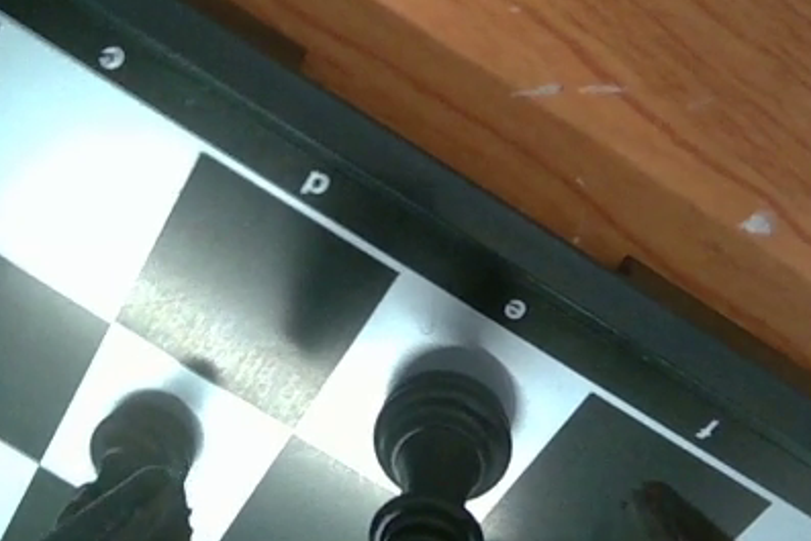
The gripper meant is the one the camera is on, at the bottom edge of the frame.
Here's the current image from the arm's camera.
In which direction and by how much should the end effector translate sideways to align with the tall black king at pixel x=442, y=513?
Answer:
Right by 4 mm.
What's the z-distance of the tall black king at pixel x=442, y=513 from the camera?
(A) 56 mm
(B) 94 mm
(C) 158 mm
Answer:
B
